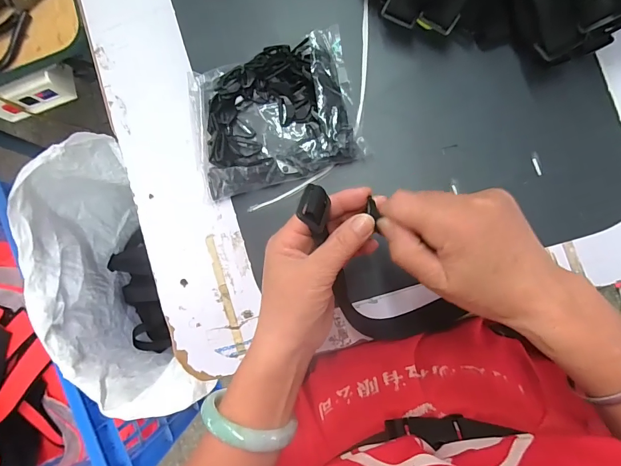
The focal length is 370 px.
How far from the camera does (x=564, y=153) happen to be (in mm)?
360

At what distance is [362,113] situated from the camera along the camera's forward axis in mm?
388

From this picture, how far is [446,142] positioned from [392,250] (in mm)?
178

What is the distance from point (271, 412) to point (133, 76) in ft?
1.271

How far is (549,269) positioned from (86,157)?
1.650 ft

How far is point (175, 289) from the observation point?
41.0cm

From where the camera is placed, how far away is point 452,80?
14.67 inches

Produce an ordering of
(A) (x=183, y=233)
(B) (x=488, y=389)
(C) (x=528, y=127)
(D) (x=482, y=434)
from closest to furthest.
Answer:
1. (D) (x=482, y=434)
2. (B) (x=488, y=389)
3. (C) (x=528, y=127)
4. (A) (x=183, y=233)

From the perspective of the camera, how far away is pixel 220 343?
1.323 ft

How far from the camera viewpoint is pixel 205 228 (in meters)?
0.405

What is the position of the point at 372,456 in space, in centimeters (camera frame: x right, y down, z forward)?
(3.5, 12.6, 21.0)

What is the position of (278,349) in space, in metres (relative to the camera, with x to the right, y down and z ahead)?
(-0.022, 0.080, 0.252)

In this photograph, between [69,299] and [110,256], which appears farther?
[110,256]

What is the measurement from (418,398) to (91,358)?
49.1 cm

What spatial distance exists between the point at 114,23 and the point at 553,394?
57.9 centimetres

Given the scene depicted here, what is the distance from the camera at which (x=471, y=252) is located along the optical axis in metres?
0.230

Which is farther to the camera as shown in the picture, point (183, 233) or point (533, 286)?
point (183, 233)

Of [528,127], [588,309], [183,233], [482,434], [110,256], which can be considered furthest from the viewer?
[110,256]

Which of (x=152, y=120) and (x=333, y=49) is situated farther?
(x=152, y=120)

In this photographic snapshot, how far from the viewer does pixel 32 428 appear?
97.4 cm

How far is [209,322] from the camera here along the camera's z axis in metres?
0.404

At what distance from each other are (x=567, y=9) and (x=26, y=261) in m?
0.651

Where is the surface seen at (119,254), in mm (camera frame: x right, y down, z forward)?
(-368, 41, 698)
